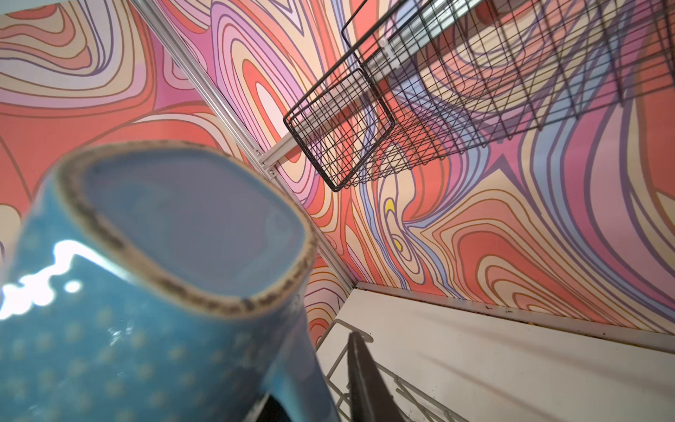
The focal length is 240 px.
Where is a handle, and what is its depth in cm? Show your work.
Position in the image: (294, 381)
Edge pixels: (262, 385), (320, 367)
Span in pixels = sqrt((320 - 262)**2 + (385 - 367)**2) = 61 px
Actual span ~ 1.6 cm
Distance = focal length * actual span / span in pixels = 240 * 1.6 / 61 = 6.3 cm
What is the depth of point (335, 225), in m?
0.681
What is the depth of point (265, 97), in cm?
53.4
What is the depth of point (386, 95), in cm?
36.3
